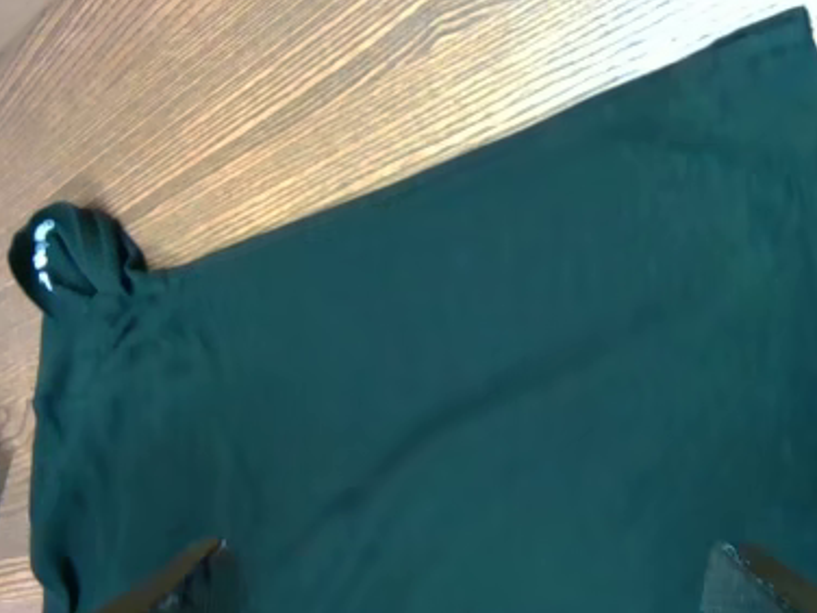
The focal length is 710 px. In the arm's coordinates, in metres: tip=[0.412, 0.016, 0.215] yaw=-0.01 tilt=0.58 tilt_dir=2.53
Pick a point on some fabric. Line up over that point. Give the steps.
Fabric: pixel (513, 383)
Going straight down, the gripper lands at: (730, 350)
Gap right in the image ≈ -0.099 m
Gap up in the image ≈ -0.025 m
Image right, in the arm's axes = (cos(yaw), sin(yaw)) = (cos(-0.01), sin(-0.01)) = (1.000, -0.010)
Image up, in the arm's axes = (-sin(yaw), cos(yaw)) = (0.010, 1.000)
Move = gap right * image right + gap up * image up = -0.099 * (1.000, -0.010) + (-0.025) * (0.010, 1.000) = (-0.099, -0.024) m
New position = tip + move = (0.412, 0.016) + (-0.099, -0.024) = (0.313, -0.008) m
Length of the move = sqrt((-0.099)^2 + (-0.024)^2) = 0.102 m
Lined up to begin with (within 0.02 m)? 0.102 >= 0.02, so no
